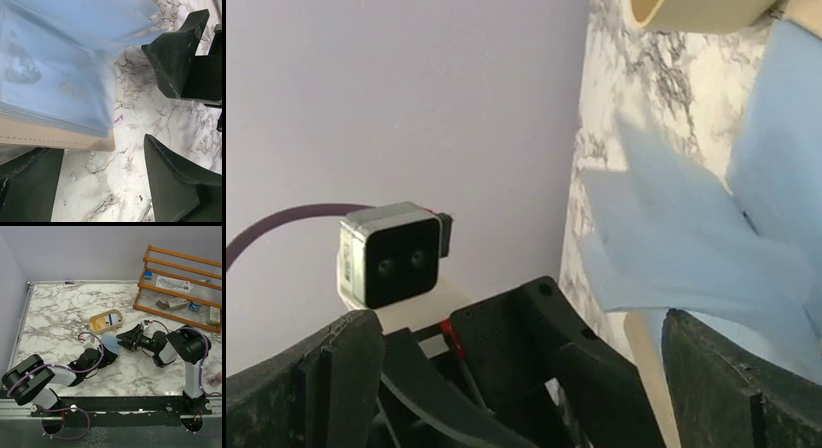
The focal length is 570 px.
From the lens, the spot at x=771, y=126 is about 18.9 cm away.
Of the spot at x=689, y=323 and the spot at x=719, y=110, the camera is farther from the spot at x=719, y=110.
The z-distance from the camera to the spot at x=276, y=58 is 66.4 cm.
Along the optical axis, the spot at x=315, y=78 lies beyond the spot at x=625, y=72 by 24.1 cm.
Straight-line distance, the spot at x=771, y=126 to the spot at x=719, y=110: 6.3 cm.
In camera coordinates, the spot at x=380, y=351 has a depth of 14.8 cm.
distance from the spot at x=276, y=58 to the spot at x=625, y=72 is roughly 43.6 cm
